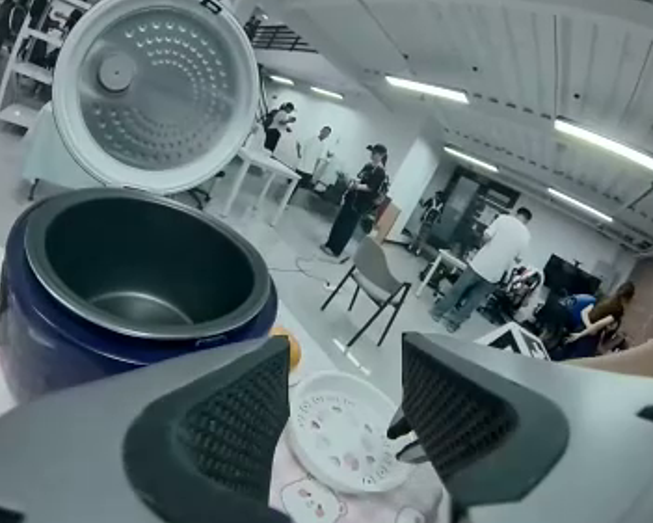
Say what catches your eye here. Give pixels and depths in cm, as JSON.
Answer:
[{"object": "inner pot", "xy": [142, 274], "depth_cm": 35.4}]

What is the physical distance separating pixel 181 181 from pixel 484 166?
553.2cm

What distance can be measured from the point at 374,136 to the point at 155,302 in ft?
15.821

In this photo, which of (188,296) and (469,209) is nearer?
(188,296)

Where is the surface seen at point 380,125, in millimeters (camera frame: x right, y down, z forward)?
(938, -2335, 4437)

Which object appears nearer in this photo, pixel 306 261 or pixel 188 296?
pixel 188 296

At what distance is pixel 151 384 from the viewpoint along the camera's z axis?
0.248ft

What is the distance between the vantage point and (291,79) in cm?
440.7

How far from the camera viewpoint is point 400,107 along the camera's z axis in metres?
4.278

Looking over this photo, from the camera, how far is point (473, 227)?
15.772 feet

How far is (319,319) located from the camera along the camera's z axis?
2.470 metres

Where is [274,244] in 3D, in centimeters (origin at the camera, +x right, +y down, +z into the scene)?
(-59.2, -18.1, 319.7)

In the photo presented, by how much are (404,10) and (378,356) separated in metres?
3.381

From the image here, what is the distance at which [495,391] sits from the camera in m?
0.068

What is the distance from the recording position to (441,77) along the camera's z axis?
10.312 feet

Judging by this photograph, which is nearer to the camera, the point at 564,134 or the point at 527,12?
the point at 527,12

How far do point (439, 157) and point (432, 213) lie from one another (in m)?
1.078

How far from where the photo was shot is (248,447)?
3.71 inches
